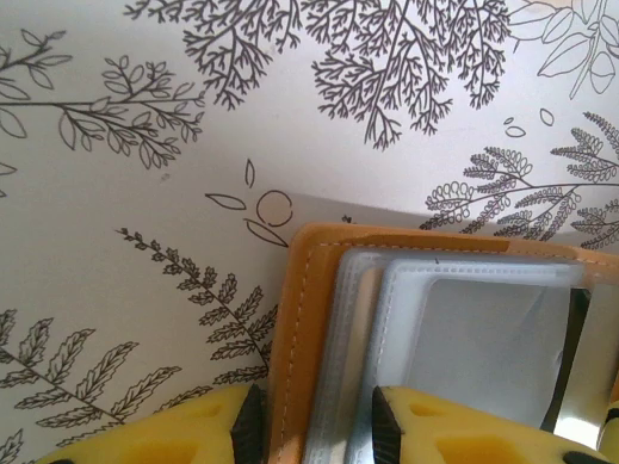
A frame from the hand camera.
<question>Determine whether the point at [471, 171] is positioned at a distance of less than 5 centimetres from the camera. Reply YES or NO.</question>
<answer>NO.</answer>
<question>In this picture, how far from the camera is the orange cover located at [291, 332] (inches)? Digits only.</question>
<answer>3.4</answer>
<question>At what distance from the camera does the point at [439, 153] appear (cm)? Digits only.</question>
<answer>10.3</answer>
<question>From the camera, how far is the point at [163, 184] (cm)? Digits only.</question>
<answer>8.2</answer>
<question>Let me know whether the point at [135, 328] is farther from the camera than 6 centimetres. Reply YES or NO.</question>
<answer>YES.</answer>
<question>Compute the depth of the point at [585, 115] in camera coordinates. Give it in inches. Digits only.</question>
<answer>4.6</answer>
